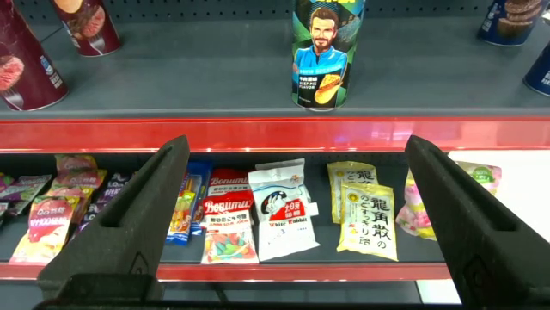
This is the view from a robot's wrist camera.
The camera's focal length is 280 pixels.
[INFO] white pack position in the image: [284, 211]
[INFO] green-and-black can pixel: [322, 52]
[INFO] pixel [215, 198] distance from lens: 71 cm.
